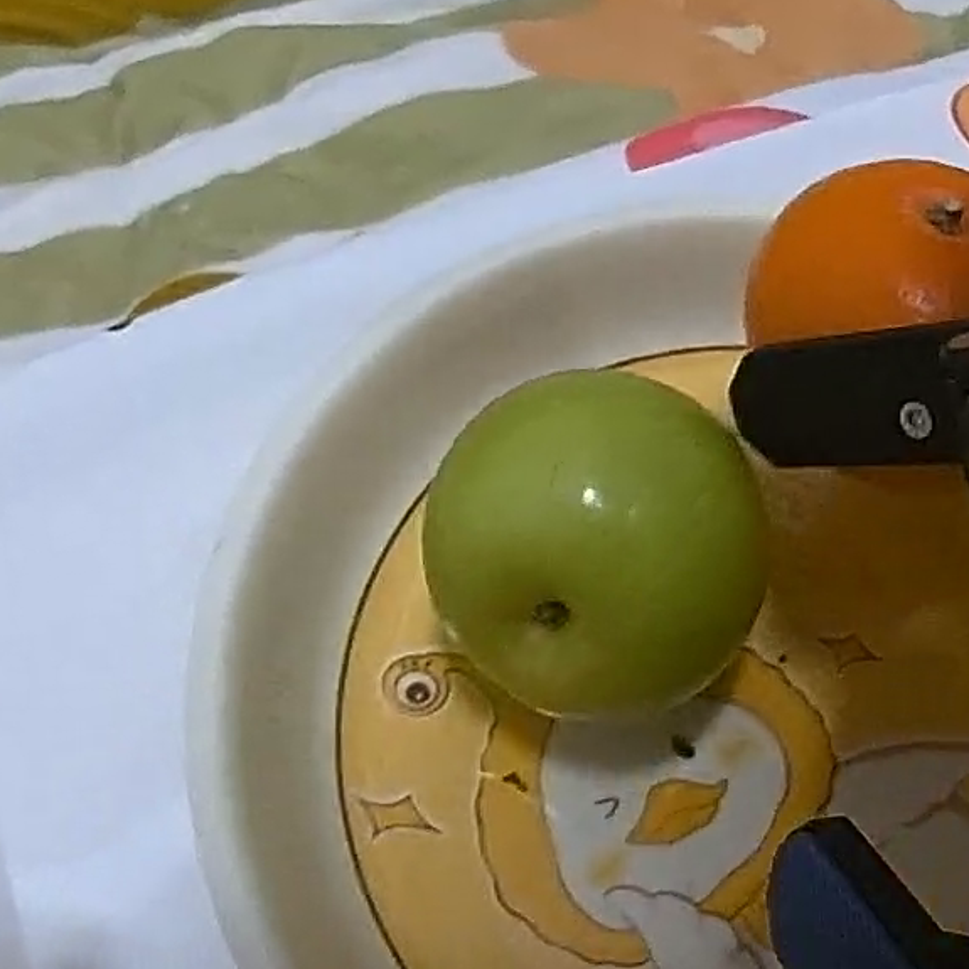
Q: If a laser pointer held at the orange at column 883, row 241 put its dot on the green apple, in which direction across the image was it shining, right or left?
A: left
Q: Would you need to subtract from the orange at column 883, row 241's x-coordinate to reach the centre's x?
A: yes
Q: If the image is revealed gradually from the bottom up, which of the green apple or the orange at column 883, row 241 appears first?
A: the green apple
